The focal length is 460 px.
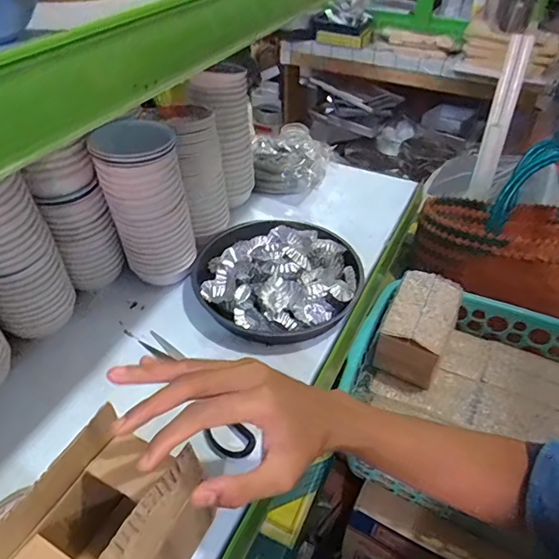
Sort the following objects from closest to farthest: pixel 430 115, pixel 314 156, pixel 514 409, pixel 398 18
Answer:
pixel 514 409 < pixel 314 156 < pixel 398 18 < pixel 430 115

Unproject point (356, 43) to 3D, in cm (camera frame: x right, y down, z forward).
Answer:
(34.8, -106.5, 206.9)

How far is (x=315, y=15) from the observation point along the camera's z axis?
6.679 feet

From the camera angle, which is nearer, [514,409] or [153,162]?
[153,162]

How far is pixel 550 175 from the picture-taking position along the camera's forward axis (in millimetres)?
1087

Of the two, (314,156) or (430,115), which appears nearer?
(314,156)

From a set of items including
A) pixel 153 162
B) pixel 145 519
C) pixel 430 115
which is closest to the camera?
pixel 145 519

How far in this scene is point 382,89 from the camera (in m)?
2.154

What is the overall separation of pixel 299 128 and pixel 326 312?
1.827ft

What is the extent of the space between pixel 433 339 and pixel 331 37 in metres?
1.906

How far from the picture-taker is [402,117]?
7.739 ft

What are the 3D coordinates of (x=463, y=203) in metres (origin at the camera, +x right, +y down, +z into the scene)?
(0.353, -0.144, 0.877)

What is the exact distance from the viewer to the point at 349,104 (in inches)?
89.01

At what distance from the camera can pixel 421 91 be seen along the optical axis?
2180 mm

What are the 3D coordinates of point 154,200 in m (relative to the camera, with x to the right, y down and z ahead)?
(-0.145, -0.092, 0.533)

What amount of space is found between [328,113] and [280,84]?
0.289m

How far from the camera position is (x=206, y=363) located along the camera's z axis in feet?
1.030

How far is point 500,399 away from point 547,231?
0.461 meters

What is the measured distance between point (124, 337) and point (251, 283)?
168 mm

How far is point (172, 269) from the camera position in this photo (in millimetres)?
601

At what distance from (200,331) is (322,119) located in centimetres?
211.8

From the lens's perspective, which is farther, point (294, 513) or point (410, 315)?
point (410, 315)

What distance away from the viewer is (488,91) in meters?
2.066
